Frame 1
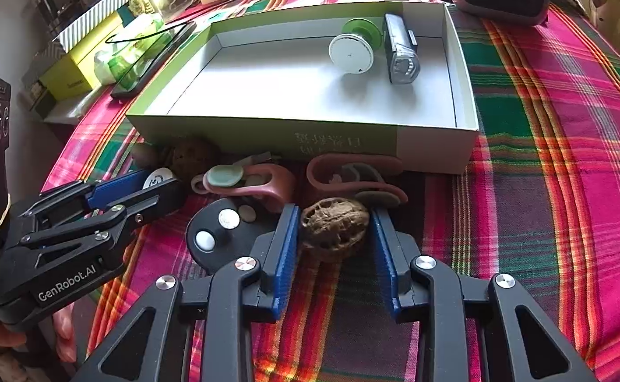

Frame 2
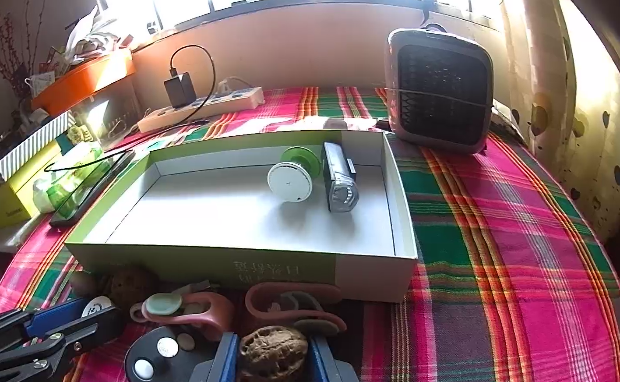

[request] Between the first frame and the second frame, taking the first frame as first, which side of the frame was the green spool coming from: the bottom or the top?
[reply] the top
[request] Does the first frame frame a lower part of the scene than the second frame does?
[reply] yes
